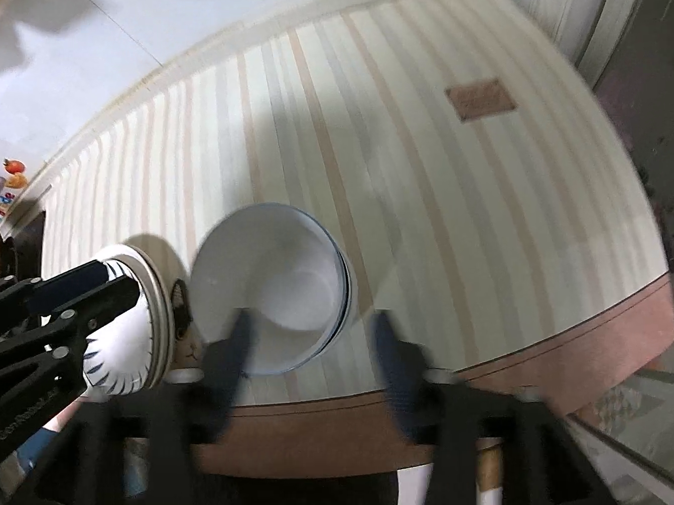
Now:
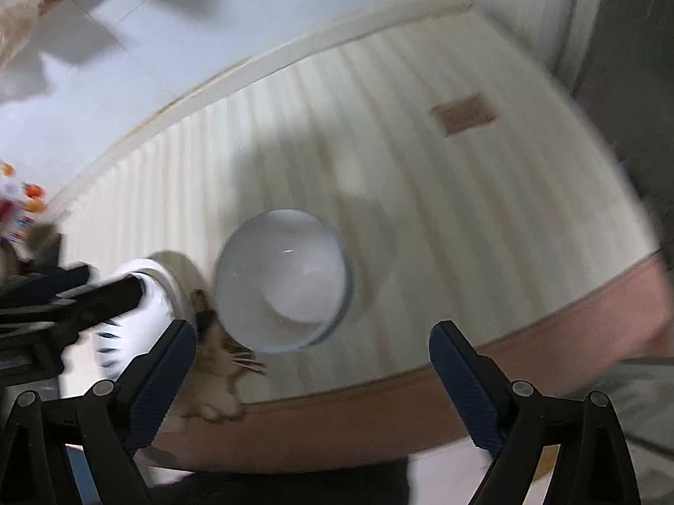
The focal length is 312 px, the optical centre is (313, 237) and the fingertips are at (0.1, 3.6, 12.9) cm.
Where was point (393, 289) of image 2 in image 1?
[394, 295]
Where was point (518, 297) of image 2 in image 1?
[528, 313]
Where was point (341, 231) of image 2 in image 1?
[340, 226]
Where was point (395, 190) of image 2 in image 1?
[402, 180]
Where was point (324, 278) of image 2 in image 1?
[318, 281]
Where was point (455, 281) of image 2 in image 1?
[462, 289]
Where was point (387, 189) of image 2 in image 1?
[393, 178]
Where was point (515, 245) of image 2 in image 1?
[531, 254]
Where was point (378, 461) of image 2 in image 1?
[363, 472]
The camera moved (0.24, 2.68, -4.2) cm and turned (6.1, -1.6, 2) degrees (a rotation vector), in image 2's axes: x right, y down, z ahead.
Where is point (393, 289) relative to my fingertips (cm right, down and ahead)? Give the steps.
Same point in image 1: (394, 295)
Lens distortion: small
Corrected for the turn = (394, 295) rotated by (-6.1, 1.6, -2) degrees = (408, 328)
Shift in y = 328 - 289 = 39 px
Pixels from centre = 328 - 237 = 91 px
Depth = (focal length * move down - pixels from centre * move ahead) / shift = (312 * 2.68 - 91 * (-4.2)) / 39 = (836.16 - (-382.2)) / 39 = 1218.36 / 39 = 31.2 cm
Right of the camera ~ 8.2 cm
Down from the camera ~ 5.4 cm
From the fingertips = (right, down, depth) - fingertips = (8.2, 5.4, 31.2) - (0.1, 3.6, 12.9) = (8.1, 1.8, 18.3) cm
If I closed now, would that point be between the fingertips? no
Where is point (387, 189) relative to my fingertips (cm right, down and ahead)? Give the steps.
Same point in image 1: (393, 178)
Lens distortion: small
Corrected for the turn = (393, 178) rotated by (-6.1, 1.6, -2) degrees = (400, 209)
Shift in y = 209 - 189 = 20 px
Pixels from centre = 209 - 237 = -28 px
Depth = (focal length * move down - pixels from centre * move ahead) / shift = (312 * 2.68 - (-28) * (-4.2)) / 20 = (836.16 - 117.6) / 20 = 718.56 / 20 = 35.9 cm
Right of the camera ~ 8.7 cm
Down from the camera ~ -5.7 cm
From the fingertips = (right, down, depth) - fingertips = (8.7, -5.7, 35.9) - (0.1, 3.6, 12.9) = (8.6, -9.3, 23.0) cm
If I closed now, would that point be between the fingertips? no
